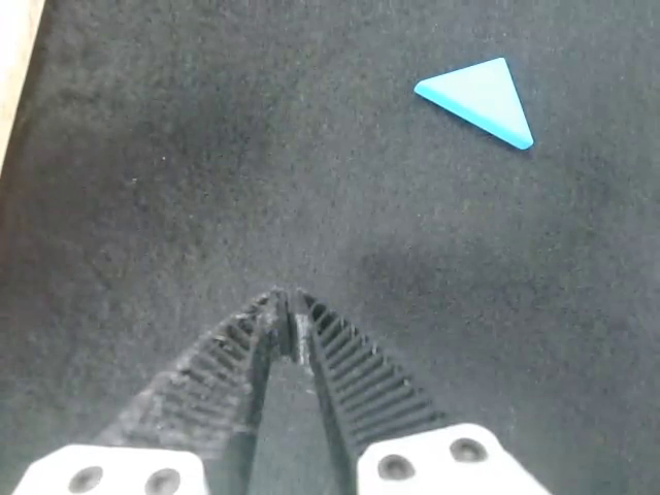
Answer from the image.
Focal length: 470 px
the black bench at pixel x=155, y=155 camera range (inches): 7
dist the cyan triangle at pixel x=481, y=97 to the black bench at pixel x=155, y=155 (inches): 5
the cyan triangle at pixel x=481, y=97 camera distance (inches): 7
